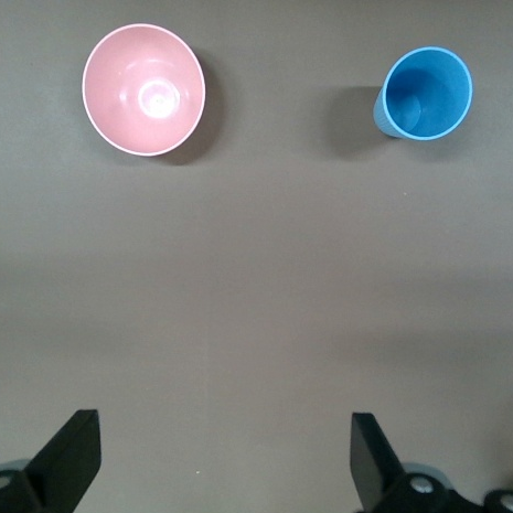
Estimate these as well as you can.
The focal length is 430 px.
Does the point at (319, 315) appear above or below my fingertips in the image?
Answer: above
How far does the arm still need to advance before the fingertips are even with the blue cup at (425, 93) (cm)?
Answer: approx. 33.3 centimetres
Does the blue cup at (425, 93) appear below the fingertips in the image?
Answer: no
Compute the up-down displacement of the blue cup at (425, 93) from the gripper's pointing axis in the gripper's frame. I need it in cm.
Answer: up by 21.5 centimetres
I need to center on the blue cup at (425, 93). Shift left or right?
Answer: right
